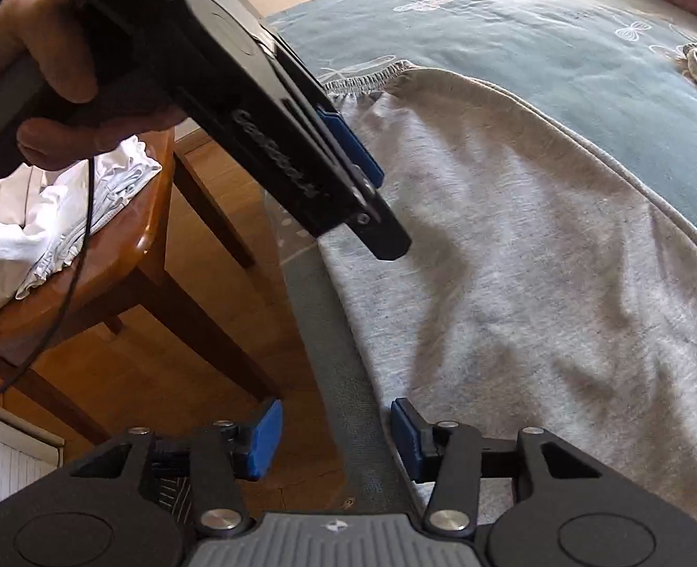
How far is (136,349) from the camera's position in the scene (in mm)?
956

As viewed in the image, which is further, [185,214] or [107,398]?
[185,214]

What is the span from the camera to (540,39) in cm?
35.2

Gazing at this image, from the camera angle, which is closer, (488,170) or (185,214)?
(488,170)

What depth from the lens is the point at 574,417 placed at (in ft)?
0.440

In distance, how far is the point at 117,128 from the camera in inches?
4.52

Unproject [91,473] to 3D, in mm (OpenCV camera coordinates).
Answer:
(-56, 40, 63)

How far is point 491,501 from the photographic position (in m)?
0.114

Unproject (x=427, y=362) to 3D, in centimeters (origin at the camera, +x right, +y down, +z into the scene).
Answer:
(3.6, 3.5, 17.0)

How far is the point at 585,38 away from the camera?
1.117ft

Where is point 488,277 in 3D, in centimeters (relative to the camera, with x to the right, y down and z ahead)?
(6.9, -0.4, 18.4)

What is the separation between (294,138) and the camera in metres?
0.096

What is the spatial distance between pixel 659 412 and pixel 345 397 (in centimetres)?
15.0

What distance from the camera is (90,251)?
1.364 feet

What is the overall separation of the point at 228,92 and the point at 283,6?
141.7 cm

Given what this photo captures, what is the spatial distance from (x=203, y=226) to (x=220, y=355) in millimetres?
623

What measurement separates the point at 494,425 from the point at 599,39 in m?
0.487

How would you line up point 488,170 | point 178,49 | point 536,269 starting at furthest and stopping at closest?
point 488,170 > point 536,269 > point 178,49

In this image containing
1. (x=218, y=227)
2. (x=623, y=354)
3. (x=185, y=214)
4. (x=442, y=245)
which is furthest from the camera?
(x=185, y=214)

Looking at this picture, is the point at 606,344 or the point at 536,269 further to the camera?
the point at 536,269

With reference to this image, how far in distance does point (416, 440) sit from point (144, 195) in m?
0.475

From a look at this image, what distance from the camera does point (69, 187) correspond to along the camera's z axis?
1.611 feet

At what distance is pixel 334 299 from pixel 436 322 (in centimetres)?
6.1
